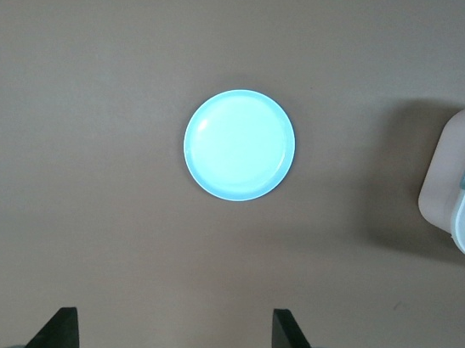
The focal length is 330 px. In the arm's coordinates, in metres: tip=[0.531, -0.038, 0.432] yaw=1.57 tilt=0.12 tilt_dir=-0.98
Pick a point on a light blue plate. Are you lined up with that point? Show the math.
Light blue plate: at (239, 142)
Where the gripper would land: (213, 200)
Offset right in the picture ≈ 0.046 m
Offset up in the picture ≈ 0.102 m
Picture right, in the arm's axes = (cos(yaw), sin(yaw)) = (cos(1.57), sin(1.57)) = (0.001, 1.000)
Picture up, in the arm's axes = (-sin(yaw), cos(yaw)) = (-1.000, 0.001)
Move = offset right × picture right + offset up × picture up = 0.046 × (0.001, 1.000) + 0.102 × (-1.000, 0.001) = (-0.102, 0.046) m
Target = tip + move = (0.531, -0.038) + (-0.102, 0.046) = (0.429, 0.008) m
Distance to move = √((-0.102)² + 0.046²) = 0.112 m
Lined up (within 0.02 m)? 0.112 ≥ 0.02, so no
